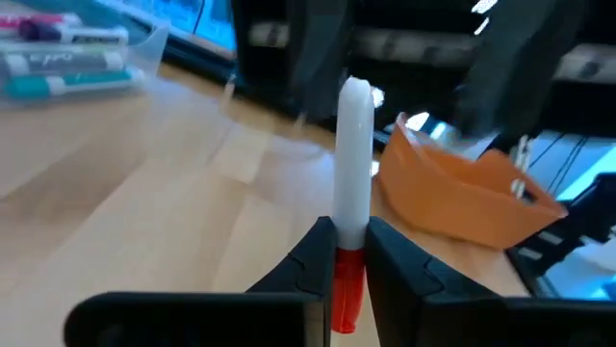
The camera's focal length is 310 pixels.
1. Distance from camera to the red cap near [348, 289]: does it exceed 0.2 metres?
No
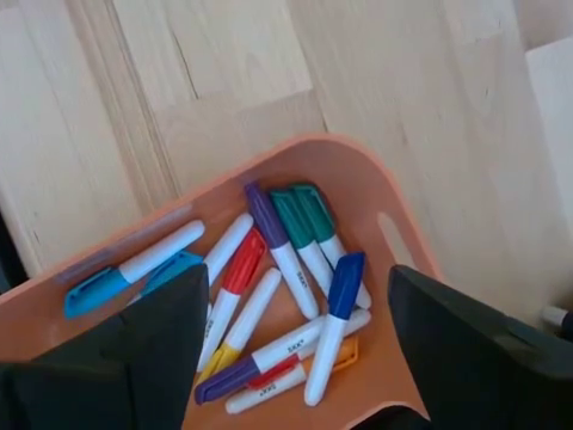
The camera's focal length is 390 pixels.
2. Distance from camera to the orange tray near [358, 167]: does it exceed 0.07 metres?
Yes
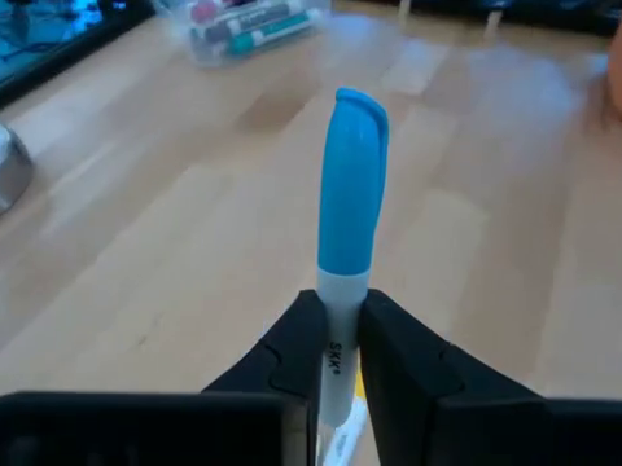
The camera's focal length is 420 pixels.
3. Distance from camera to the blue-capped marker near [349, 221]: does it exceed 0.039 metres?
Yes
